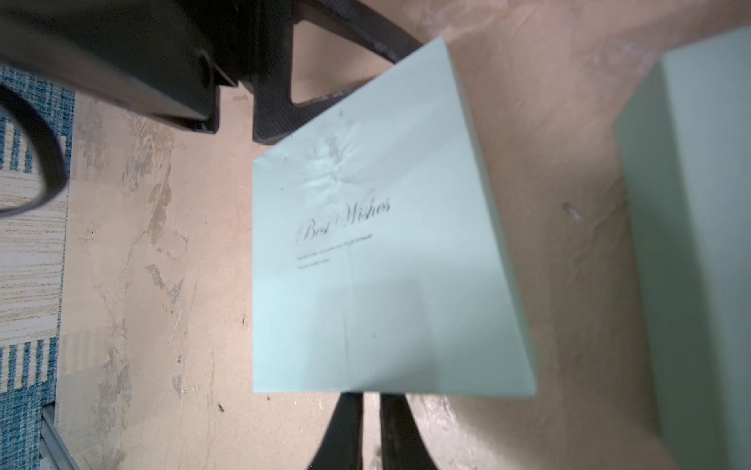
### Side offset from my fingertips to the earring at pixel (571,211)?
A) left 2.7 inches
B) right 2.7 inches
B) right 2.7 inches

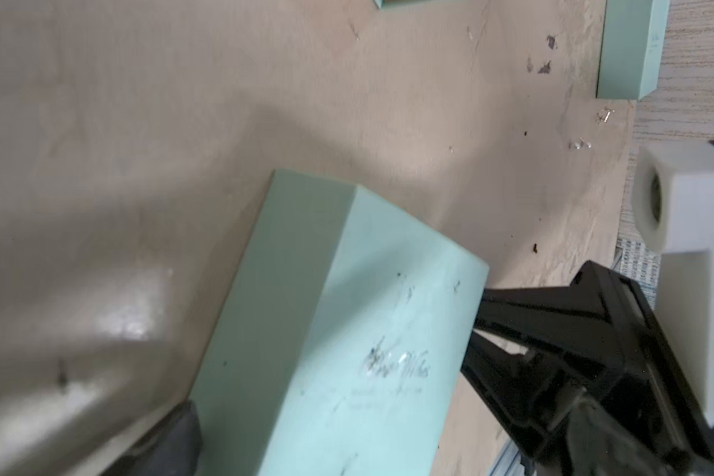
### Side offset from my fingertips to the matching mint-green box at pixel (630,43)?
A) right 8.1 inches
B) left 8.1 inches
A) right 8.1 inches

